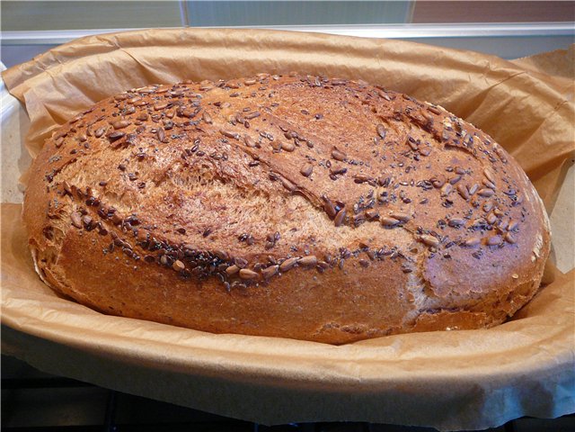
What's the range from the camera to the golden brown crust at (287, 211)? (in inches) -> 17.3 inches
How much distance separates the camera from the point at (187, 323)? (in inches) -> 17.4 inches
Tell me the distance from the viewpoint to the point at (391, 130). (in inches) -> 18.7 inches
